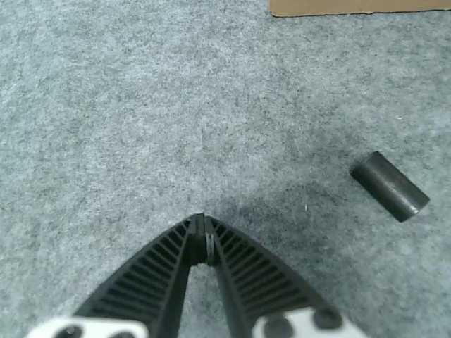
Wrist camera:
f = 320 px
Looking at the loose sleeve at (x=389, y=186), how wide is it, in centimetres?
Measured across, the loose sleeve at (x=389, y=186) comes to 1.8 centimetres.
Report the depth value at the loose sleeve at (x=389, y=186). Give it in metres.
The depth of the loose sleeve at (x=389, y=186) is 0.157 metres.
